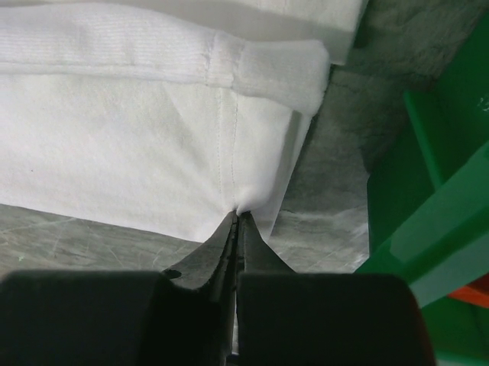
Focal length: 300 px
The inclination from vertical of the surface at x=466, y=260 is 86 deg.
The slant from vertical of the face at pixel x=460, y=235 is 30 deg.
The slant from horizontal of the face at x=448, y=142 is 89 deg.
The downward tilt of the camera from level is 41 deg.
